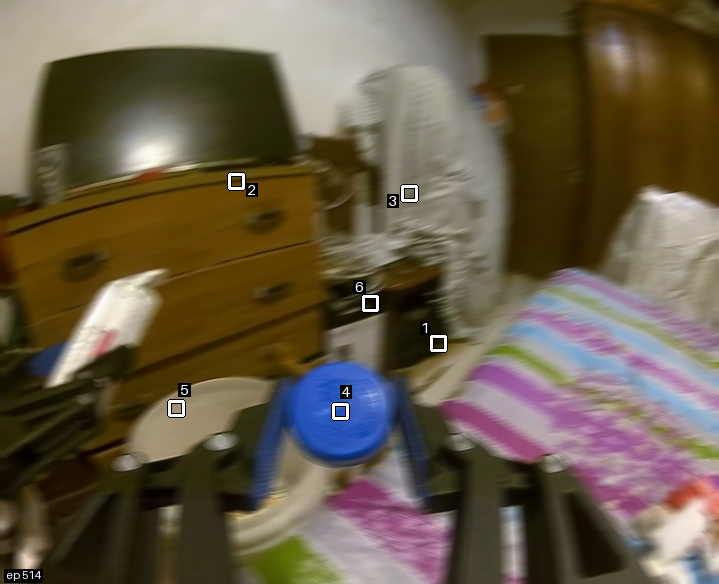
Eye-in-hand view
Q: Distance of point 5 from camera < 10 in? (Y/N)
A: N
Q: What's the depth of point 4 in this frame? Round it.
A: 4 in
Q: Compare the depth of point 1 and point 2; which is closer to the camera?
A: point 2
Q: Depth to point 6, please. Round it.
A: 44 in
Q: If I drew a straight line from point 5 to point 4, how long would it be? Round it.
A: 15 in
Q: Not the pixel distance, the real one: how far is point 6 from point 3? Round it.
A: 22 in
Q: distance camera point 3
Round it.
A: 53 in
